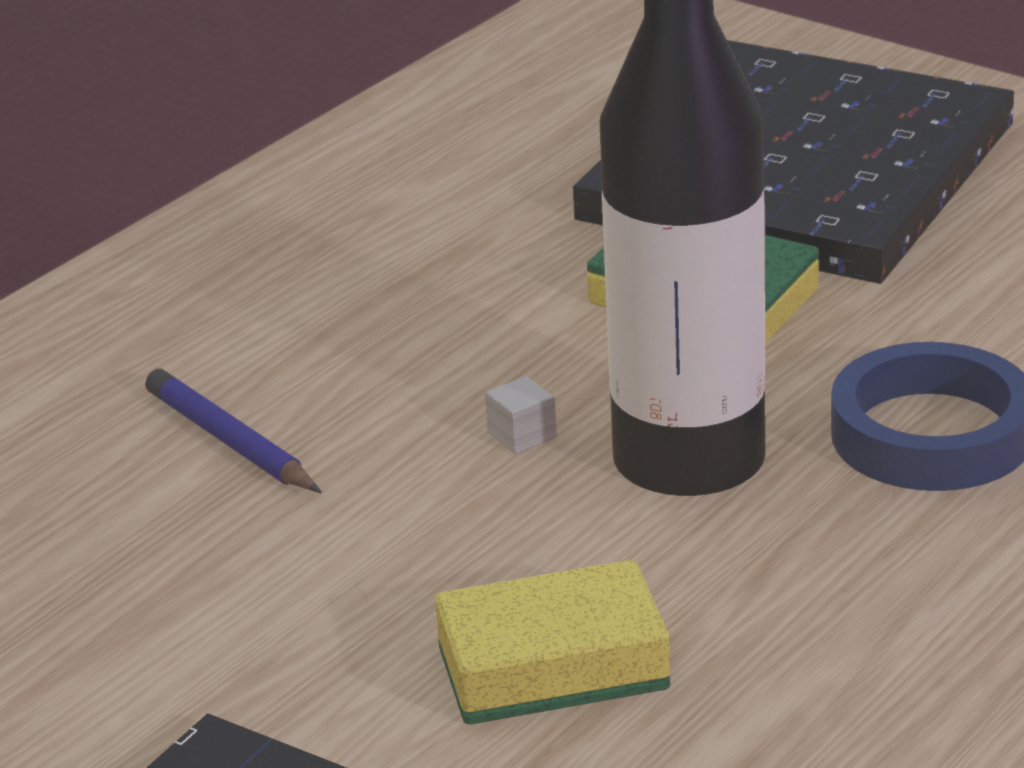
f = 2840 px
For this image, determine the depth of the marker @ (229,429). -> ~1.43 m
Please give distance of the sponge @ (552,641) from the marker @ (229,429). -> ~0.27 m
how far apart pixel (763,389) and the block @ (521,414) -> ~0.12 m
So how far away from us is pixel (656,306) in this picture? -> ~1.33 m
